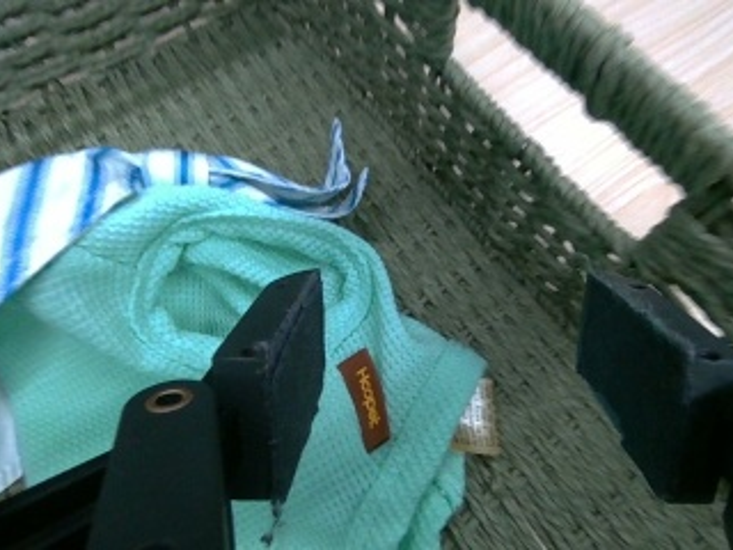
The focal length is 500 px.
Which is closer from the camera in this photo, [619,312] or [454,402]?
[619,312]

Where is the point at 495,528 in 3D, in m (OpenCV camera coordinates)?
(0.045, 0.088, 0.168)

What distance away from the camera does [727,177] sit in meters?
0.089

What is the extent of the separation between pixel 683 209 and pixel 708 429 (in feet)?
0.188

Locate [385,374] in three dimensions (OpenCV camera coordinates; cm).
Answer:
(0.7, 3.4, 17.1)

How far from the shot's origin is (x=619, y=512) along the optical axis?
166 mm

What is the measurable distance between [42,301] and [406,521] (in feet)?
0.413

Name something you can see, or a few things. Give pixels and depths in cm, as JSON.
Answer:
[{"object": "basket wall", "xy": [521, 207], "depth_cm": 16.7}, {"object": "cloth", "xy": [154, 333], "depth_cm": 16.7}]

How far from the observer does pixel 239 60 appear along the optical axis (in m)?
0.254

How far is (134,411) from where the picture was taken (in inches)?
2.61

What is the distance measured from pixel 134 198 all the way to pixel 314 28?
133 millimetres

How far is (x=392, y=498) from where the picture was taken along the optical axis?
159 millimetres

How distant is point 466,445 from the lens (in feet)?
0.565

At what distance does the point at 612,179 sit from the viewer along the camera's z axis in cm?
22.0

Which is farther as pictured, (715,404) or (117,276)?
(117,276)

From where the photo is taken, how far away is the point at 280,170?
228mm

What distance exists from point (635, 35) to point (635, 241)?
0.607 ft
